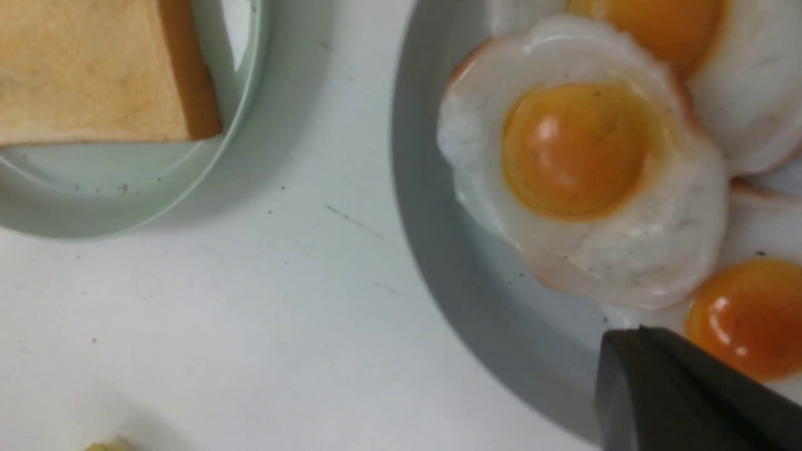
Give the 3D coordinates of the egg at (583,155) relative to the camera origin, in centimeters, with the axis convention x right, y down, z forward.
Answer:
(4.6, -2.2, 15.3)
